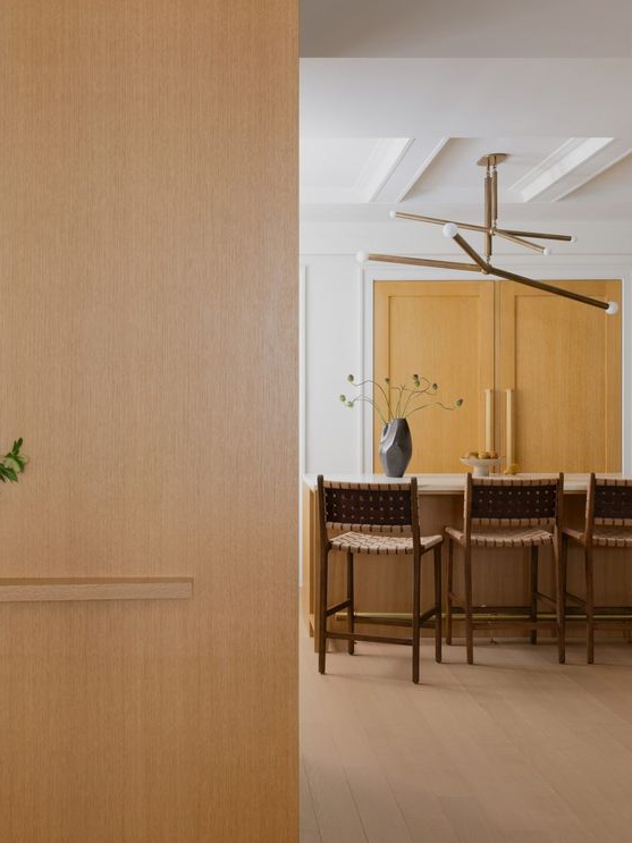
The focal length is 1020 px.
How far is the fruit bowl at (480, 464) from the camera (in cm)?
596.5
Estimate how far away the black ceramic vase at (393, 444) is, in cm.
564.8
